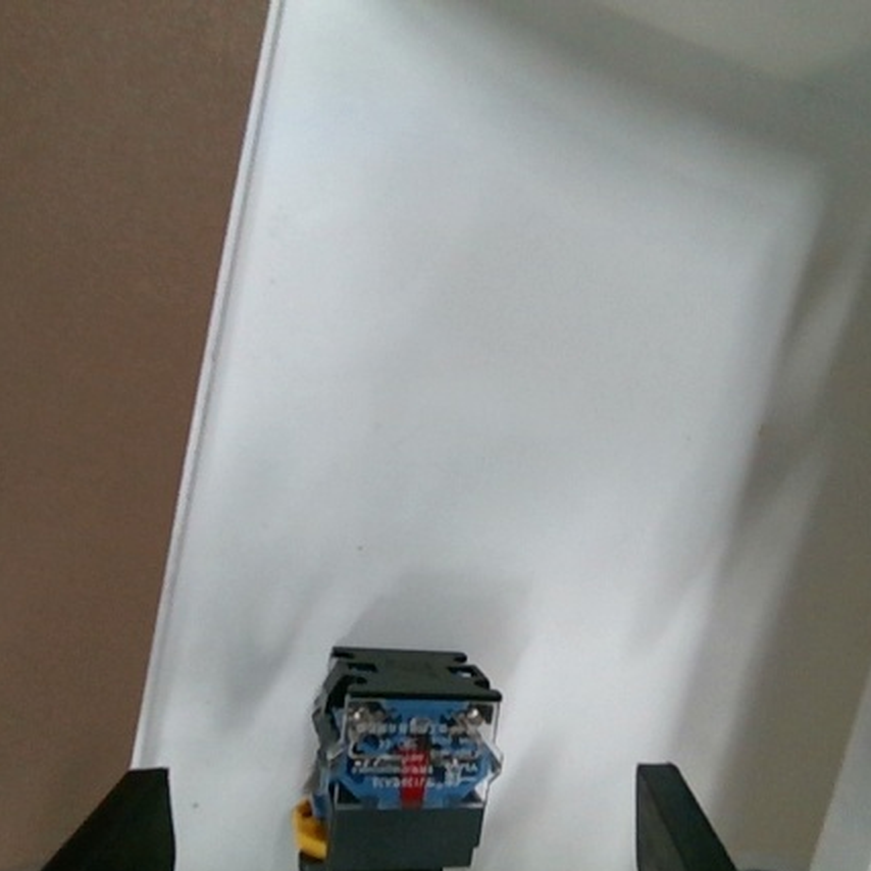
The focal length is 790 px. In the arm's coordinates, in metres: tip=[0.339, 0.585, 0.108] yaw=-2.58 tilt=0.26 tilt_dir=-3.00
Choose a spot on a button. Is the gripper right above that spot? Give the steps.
Button: at (398, 816)
Spot straight below the gripper: (398, 764)
Error right in the image ≈ 0.000 m
Error up in the image ≈ -0.013 m
Image right, in the arm's axes = (cos(yaw), sin(yaw)) = (cos(-2.58), sin(-2.58)) = (-0.846, -0.533)
Image up, in the arm's axes = (-sin(yaw), cos(yaw)) = (0.533, -0.846)
Move = error right · image right + error up · image up = 0.000 · (-0.846, -0.533) + (-0.013) · (0.533, -0.846) = (-0.007, 0.011) m
New position = tip + move = (0.339, 0.585) + (-0.007, 0.011) = (0.332, 0.596) m
Length of the move = √((-0.007)² + 0.011²) = 0.013 m
Lined up (within 0.02 m)? 0.013 < 0.02, so yes
